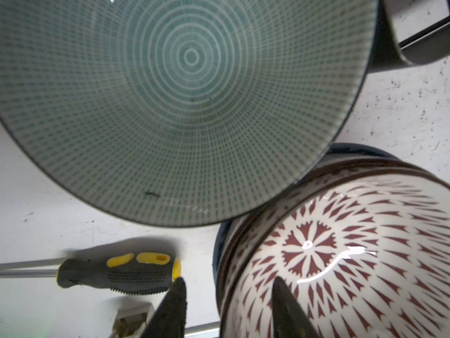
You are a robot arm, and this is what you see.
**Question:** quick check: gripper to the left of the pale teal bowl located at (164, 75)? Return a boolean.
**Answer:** false

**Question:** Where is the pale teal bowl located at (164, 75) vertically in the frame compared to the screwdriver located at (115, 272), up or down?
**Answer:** up

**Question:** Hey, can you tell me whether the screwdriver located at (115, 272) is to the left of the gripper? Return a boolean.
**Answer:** true

